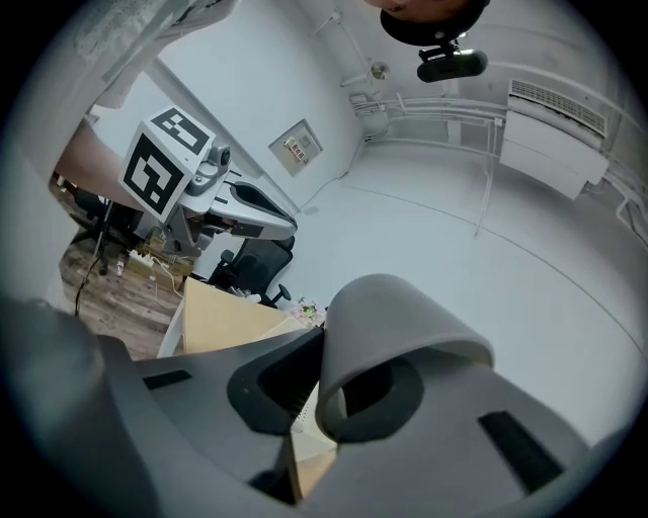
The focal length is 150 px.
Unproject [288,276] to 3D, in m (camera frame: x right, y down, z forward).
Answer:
(-0.429, 0.227, 1.701)

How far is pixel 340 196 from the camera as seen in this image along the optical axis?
1.86 metres

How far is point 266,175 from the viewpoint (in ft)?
5.03

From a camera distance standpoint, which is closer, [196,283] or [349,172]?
[196,283]

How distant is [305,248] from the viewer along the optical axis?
1.76 m

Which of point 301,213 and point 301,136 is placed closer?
point 301,136

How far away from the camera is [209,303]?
44.0 cm

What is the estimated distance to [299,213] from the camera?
6.717 feet

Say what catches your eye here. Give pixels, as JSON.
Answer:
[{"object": "cup", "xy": [405, 325]}]

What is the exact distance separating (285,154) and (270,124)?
35.5cm

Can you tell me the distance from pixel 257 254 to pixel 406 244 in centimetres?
135.5

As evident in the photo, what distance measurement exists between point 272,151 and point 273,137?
0.15 metres

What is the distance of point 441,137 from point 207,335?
257.8 centimetres

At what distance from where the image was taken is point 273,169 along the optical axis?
1.52 m

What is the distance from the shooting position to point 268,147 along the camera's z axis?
1364 mm

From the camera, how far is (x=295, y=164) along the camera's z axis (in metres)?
1.63

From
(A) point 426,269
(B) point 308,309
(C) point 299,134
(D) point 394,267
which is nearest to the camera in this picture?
(B) point 308,309

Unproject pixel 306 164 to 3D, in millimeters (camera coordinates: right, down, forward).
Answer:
(-240, -1136, 1703)
